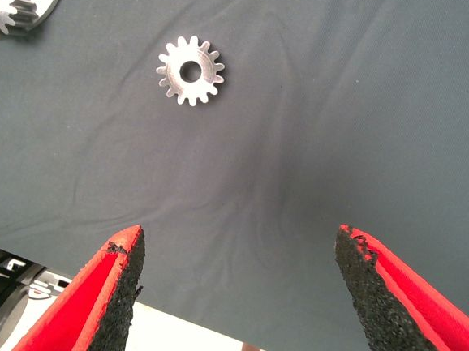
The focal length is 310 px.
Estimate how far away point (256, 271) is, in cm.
31.1
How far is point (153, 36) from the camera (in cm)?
24.5
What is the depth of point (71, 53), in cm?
25.2
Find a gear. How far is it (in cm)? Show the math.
Location: (187, 53)
Edge pixels: (168, 44), (208, 92)
Size in pixels = √((208 − 168)² + (92 − 44)²) = 62 px
Real size ≈ 4.8 cm
Depth = focal length × real size / size in pixels = 310 × 4.8 / 62 = 24.0 cm
